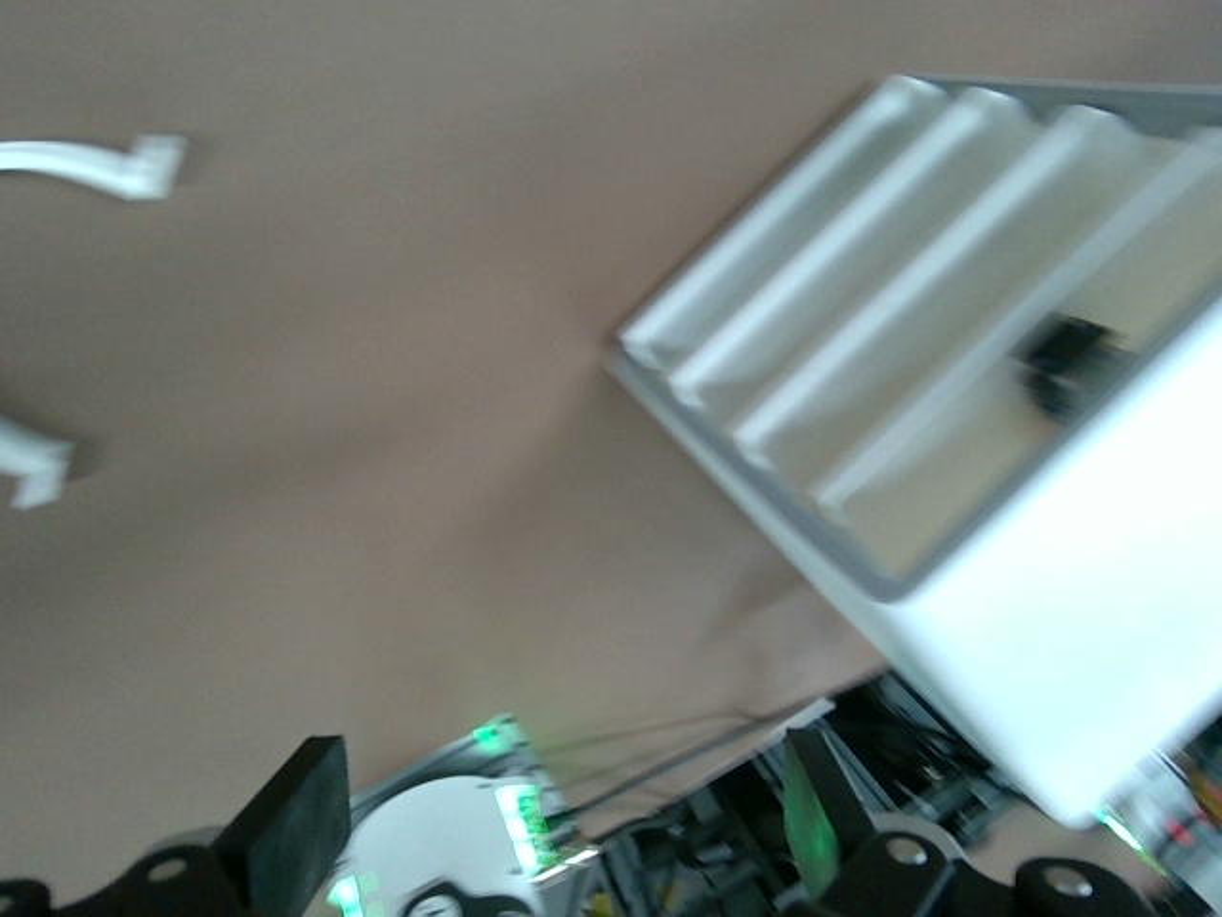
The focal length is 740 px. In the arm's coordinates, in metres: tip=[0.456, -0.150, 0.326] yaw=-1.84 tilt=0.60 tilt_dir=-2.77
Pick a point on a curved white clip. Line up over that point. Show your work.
Curved white clip: at (35, 459)
Where the gripper would land: (379, 298)
Error right in the image ≈ -0.183 m
Error up in the image ≈ -0.048 m
Image right, in the arm's axes = (cos(yaw), sin(yaw)) = (cos(-1.84), sin(-1.84)) = (-0.266, -0.964)
Image up, in the arm's axes = (-sin(yaw), cos(yaw)) = (0.964, -0.266)
Move = error right * image right + error up * image up = -0.183 * (-0.266, -0.964) + (-0.048) * (0.964, -0.266) = (0.002, 0.189) m
Goal = tip + move = (0.456, -0.150) + (0.002, 0.189) = (0.458, 0.039) m
Distance to move = sqrt(0.002^2 + 0.189^2) = 0.189 m
Lined up already (within 0.02 m)? 0.189 >= 0.02, so no
